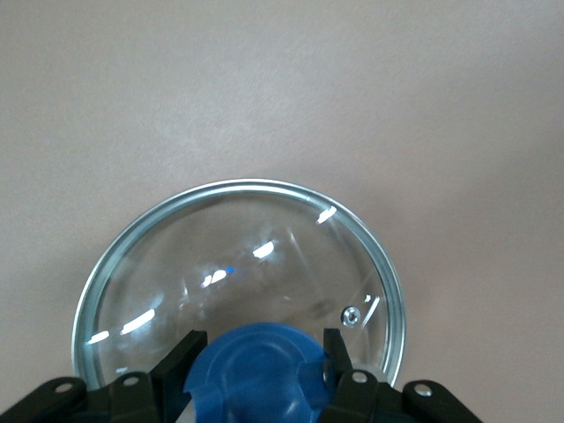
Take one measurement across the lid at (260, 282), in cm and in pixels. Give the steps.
True span ≈ 16.6 cm
Endpoints: (85, 285), (397, 280)
Span in pixels = sqrt((397 - 85)^2 + (285 - 280)^2) = 312 px
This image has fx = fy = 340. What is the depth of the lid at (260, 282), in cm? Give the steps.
Distance from the camera = focal length * true span / span in pixels = 340 * 16.6 / 312 = 18.1 cm
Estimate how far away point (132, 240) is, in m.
0.177
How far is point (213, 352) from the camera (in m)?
0.126
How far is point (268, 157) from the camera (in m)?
0.197
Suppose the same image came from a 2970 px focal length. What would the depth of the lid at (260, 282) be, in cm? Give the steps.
Distance from the camera = focal length * true span / span in pixels = 2970 * 16.6 / 312 = 158.0 cm
